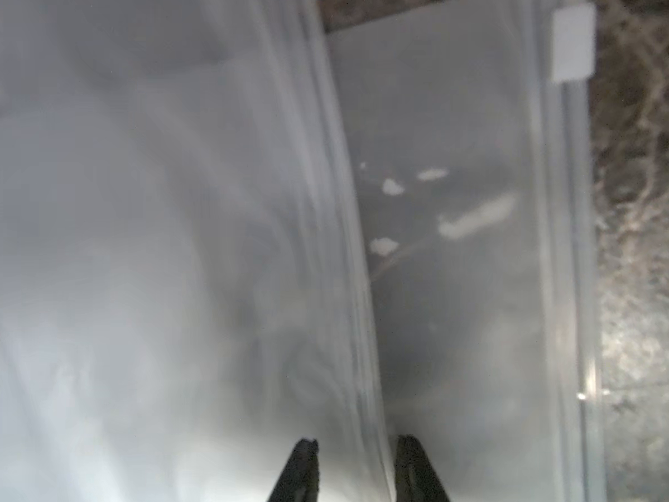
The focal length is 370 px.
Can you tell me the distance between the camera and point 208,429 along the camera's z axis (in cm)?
11.2

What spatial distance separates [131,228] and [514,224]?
98mm

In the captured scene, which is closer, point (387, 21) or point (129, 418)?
point (387, 21)

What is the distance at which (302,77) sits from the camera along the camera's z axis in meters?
0.09

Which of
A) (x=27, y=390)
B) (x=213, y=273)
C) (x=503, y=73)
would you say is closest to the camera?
(x=503, y=73)

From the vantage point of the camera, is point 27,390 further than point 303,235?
Yes

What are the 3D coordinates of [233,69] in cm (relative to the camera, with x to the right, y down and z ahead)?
(-2.4, -4.0, 8.9)

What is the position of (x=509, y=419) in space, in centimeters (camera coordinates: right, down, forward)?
(4.3, 3.8, 9.1)

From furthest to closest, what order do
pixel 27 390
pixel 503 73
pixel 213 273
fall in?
pixel 27 390 > pixel 213 273 > pixel 503 73

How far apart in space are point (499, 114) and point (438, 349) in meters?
0.05

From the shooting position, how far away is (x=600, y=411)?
85mm

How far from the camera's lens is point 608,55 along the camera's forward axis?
7.1 centimetres

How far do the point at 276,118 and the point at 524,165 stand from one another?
0.06 meters

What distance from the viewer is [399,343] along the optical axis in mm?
93

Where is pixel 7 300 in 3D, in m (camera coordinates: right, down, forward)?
(-0.098, 0.014, 0.118)

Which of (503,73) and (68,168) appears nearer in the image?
(503,73)

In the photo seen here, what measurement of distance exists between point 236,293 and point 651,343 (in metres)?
0.10

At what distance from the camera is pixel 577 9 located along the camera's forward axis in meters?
0.07

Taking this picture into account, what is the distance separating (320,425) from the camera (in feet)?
0.34

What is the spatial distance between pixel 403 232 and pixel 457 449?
0.05 meters

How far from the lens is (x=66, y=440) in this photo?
123mm

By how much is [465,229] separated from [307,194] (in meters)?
0.04

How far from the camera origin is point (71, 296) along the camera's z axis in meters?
0.11
